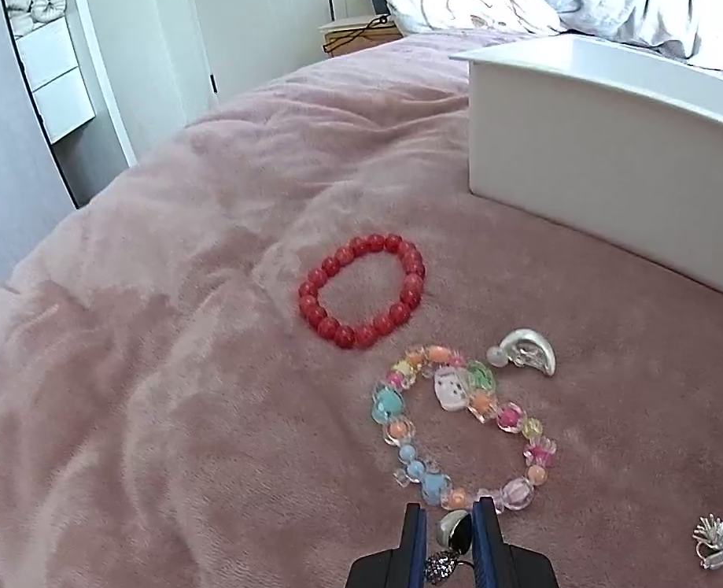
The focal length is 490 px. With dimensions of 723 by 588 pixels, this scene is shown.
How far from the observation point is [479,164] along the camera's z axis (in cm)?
29.5

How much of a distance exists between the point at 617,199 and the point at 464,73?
364mm

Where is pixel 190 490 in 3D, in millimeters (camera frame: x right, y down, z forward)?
(-67, 70, 165)

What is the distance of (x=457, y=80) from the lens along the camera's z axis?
511 mm

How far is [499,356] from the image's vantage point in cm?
19.8

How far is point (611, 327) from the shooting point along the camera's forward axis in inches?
8.10

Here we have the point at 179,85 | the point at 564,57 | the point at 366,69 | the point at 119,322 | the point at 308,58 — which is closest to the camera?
the point at 119,322

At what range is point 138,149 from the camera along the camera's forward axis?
214.0 centimetres

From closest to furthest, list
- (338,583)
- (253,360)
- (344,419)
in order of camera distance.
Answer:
(338,583) → (344,419) → (253,360)

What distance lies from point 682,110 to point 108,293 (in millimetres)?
326

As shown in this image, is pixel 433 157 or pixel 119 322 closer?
pixel 119 322

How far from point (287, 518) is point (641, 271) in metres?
0.217

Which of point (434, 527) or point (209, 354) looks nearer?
point (434, 527)

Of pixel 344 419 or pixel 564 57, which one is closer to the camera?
pixel 344 419

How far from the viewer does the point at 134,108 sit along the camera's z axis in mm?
2036

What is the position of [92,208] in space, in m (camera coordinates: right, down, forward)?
(-0.224, -0.081, 0.355)

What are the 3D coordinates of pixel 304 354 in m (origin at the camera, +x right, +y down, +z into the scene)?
(-0.026, 0.027, 0.221)

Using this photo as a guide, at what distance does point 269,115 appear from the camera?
41.5 centimetres

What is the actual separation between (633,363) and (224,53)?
96.88 inches

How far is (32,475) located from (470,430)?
0.205 metres

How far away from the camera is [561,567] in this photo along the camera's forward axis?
0.422 feet

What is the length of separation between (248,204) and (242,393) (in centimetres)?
16.7

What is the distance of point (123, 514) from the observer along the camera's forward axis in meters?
0.162
